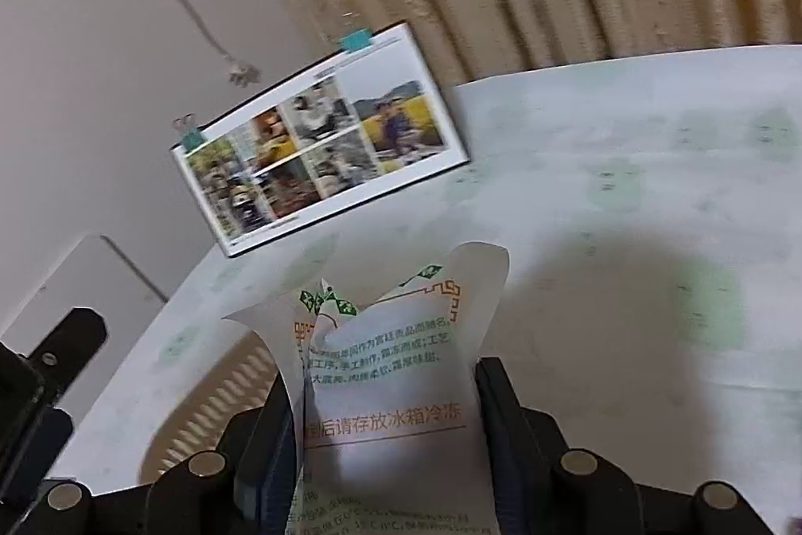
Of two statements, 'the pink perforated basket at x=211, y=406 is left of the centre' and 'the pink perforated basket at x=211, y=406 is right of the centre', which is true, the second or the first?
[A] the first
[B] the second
A
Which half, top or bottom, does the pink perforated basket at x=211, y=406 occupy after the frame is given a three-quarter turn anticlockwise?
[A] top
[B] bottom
A
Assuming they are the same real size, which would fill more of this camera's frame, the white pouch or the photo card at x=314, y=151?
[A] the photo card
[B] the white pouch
B
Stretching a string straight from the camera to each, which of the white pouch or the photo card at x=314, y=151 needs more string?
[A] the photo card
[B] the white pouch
A
